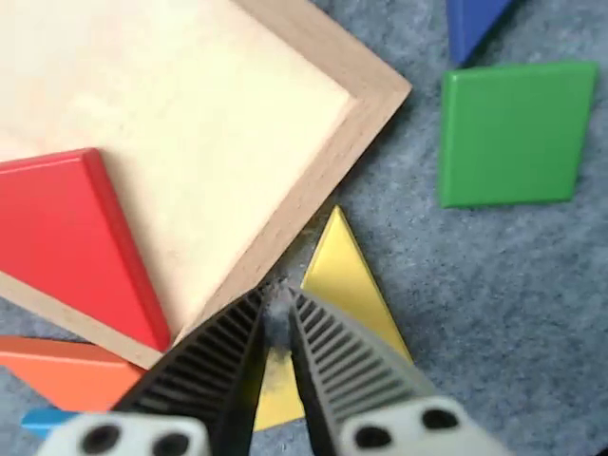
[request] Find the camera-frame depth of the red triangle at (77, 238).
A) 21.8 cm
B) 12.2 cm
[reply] B
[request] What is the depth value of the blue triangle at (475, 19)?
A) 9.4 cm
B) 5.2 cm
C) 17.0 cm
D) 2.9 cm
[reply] A
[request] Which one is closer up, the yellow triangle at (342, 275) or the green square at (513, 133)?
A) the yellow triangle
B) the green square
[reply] B
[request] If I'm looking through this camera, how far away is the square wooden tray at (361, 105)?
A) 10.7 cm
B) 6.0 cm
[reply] A
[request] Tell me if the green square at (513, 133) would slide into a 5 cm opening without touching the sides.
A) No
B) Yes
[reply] B
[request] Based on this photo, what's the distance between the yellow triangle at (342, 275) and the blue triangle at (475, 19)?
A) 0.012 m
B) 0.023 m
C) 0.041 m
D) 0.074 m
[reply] D
